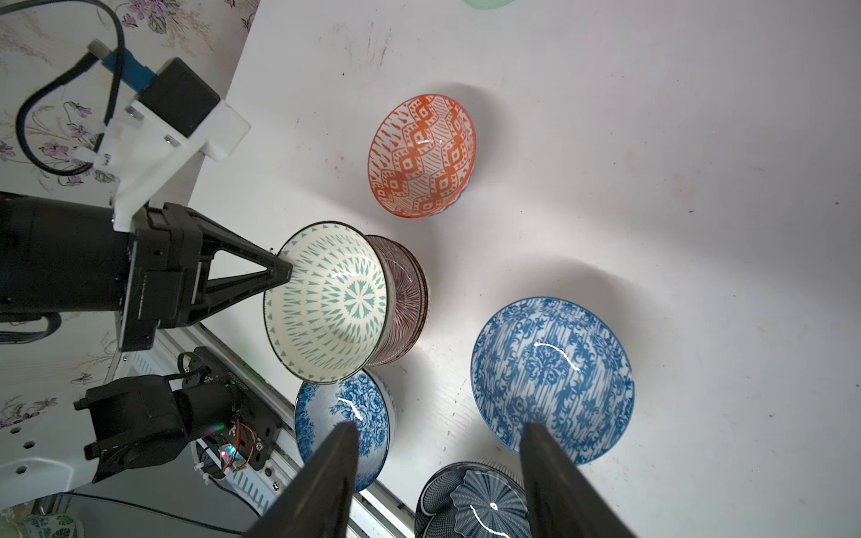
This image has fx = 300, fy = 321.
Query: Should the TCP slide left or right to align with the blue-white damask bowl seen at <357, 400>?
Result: left
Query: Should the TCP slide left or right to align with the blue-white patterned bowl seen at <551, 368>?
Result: right
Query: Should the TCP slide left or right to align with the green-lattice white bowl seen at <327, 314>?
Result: left
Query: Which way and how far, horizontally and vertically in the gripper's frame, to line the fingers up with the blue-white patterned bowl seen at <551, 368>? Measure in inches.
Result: right 4.2 inches, then down 4.3 inches
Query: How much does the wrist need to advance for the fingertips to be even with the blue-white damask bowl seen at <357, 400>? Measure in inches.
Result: 7.2 inches
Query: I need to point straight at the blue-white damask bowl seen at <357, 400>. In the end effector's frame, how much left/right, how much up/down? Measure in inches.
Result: left 3.5 inches, then down 7.6 inches
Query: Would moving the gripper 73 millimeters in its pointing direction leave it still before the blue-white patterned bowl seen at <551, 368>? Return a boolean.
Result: true
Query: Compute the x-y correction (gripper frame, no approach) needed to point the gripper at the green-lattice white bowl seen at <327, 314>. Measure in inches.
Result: left 3.9 inches, then down 2.9 inches
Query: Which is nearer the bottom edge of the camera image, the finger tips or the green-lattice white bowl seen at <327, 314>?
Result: the finger tips
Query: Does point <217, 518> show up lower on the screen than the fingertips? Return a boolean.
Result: true
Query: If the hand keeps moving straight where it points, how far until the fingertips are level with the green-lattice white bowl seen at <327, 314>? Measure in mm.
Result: 167 millimeters
